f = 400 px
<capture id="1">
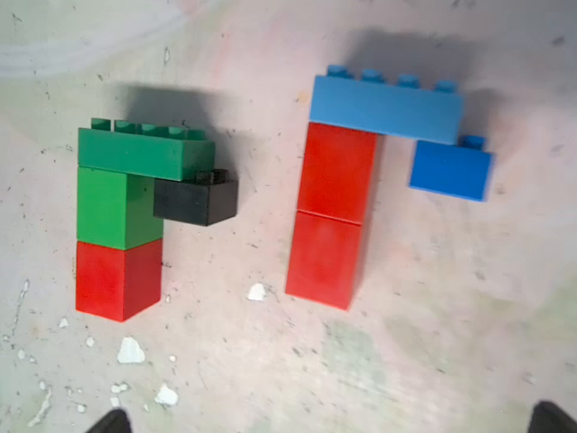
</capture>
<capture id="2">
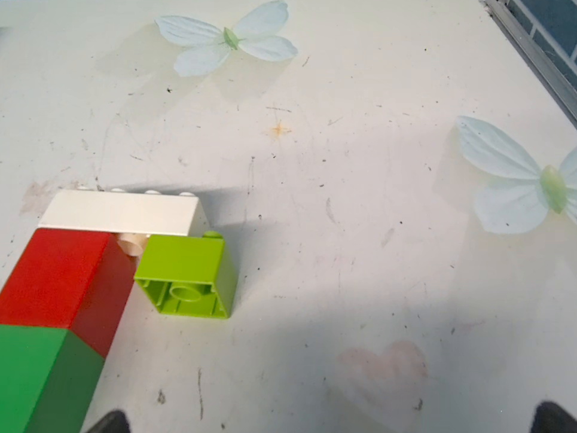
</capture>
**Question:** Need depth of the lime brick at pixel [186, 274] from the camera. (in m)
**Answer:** about 0.163 m

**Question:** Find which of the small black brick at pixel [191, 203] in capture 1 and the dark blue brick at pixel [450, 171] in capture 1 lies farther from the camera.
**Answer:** the small black brick

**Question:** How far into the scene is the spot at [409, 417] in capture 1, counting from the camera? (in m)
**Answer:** about 0.221 m

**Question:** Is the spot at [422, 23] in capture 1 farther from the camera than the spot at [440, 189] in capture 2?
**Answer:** nope

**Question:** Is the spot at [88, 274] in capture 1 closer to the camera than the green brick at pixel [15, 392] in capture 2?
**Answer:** nope

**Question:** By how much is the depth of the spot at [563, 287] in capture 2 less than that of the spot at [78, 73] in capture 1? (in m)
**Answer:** 0.082 m

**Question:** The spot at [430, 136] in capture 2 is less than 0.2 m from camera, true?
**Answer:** nope

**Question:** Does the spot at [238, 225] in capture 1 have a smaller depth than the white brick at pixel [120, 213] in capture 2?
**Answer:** nope

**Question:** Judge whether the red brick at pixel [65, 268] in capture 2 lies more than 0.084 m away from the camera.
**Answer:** yep

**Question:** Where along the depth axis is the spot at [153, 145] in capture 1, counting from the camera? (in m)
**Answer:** about 0.215 m

